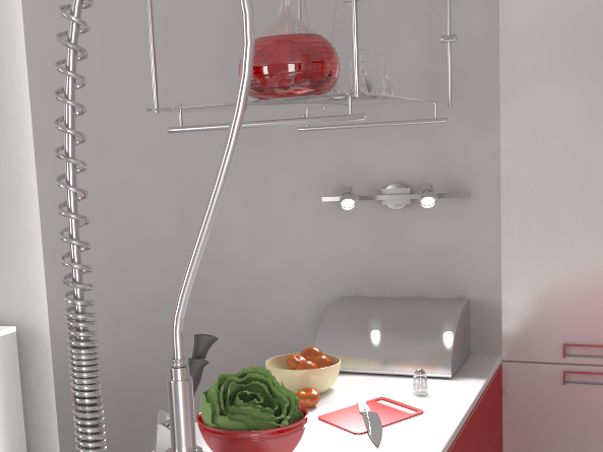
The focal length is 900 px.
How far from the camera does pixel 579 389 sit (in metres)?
2.70

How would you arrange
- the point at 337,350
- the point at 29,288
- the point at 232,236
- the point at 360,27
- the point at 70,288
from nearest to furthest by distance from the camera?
the point at 337,350
the point at 360,27
the point at 232,236
the point at 70,288
the point at 29,288

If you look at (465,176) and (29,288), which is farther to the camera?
(29,288)

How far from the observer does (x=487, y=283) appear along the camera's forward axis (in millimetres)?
2759

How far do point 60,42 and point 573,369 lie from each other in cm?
215

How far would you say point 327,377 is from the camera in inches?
92.6

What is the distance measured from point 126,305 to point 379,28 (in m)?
1.29

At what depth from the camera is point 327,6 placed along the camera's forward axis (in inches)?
112

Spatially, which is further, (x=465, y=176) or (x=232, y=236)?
(x=232, y=236)

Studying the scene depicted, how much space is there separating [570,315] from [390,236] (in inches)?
22.6

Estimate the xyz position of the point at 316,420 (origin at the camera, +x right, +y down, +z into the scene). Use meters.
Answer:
(0.04, 0.47, 2.17)

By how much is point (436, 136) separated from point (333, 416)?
3.27ft

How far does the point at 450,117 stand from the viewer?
2752mm

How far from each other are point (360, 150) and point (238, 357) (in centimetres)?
82

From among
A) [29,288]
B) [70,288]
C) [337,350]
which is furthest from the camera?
[29,288]

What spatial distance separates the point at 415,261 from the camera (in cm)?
283

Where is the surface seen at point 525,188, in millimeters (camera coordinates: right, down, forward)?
(644, -106, 2699)

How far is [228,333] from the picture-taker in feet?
10.1

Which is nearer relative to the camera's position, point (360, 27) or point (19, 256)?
point (360, 27)

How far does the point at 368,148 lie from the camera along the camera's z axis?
284cm

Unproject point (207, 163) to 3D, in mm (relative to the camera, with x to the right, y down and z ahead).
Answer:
(-315, -211, 3033)

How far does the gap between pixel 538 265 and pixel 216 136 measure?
1.10 meters

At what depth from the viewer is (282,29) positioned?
6.12 ft
